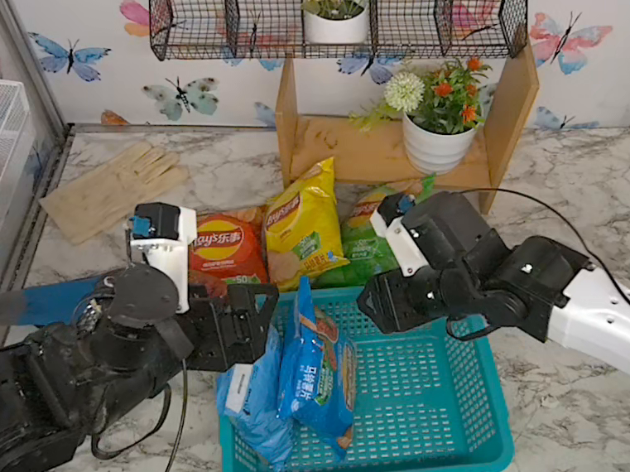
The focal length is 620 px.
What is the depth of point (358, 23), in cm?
93.2
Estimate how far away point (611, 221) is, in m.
1.097
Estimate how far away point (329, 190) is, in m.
1.013
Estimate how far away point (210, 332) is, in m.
0.515
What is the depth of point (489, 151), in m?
1.100
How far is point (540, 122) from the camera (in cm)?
123.9
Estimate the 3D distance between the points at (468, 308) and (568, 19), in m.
0.681
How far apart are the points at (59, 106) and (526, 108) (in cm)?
87.5
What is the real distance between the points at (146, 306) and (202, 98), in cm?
84.6
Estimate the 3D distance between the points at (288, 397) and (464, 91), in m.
0.537
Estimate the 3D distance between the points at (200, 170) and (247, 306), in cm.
67.5
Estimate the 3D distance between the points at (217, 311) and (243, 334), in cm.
3.4
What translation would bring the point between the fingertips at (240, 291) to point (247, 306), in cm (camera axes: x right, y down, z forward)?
1.9, -0.3, -9.5
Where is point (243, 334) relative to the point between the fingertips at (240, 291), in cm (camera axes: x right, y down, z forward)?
1.6, 2.0, -9.4
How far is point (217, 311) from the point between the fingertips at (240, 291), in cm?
11.0
